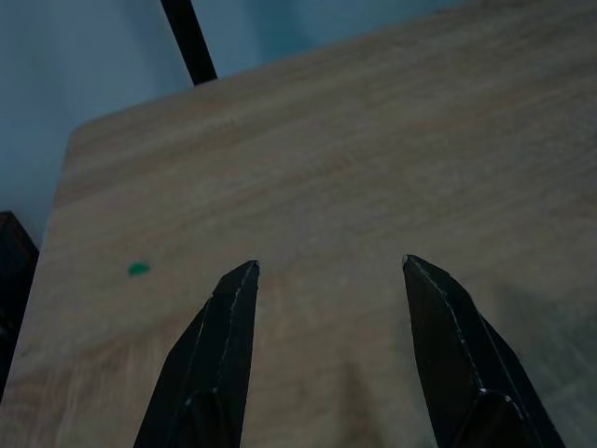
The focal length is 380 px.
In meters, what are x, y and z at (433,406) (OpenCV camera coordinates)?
(0.028, 0.039, 0.080)

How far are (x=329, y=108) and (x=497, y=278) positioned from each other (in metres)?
0.210

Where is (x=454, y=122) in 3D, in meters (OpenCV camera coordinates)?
(0.117, -0.076, 0.290)

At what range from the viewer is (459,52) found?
37.3cm

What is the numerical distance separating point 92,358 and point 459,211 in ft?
0.716

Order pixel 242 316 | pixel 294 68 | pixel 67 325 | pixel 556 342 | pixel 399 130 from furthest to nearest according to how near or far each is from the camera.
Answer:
pixel 294 68 > pixel 399 130 > pixel 67 325 > pixel 556 342 > pixel 242 316

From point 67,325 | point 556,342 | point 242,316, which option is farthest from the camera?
point 67,325

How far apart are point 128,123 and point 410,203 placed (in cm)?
30.1

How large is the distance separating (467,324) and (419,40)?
40.8 centimetres

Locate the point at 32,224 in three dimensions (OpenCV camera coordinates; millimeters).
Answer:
(-698, 7, 976)

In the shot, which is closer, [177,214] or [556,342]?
[556,342]

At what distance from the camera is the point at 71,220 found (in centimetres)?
28.8

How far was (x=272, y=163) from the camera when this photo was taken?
292 millimetres

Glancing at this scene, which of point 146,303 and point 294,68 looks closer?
point 146,303

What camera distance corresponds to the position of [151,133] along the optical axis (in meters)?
0.362

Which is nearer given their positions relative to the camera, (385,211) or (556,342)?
(556,342)

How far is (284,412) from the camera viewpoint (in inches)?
6.31

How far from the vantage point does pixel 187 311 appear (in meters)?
0.208

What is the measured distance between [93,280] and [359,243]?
0.548 feet

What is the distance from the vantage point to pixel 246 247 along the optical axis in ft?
0.766

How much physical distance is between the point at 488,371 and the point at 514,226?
6.46 inches

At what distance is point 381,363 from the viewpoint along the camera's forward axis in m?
0.168

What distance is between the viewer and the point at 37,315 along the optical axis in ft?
0.743
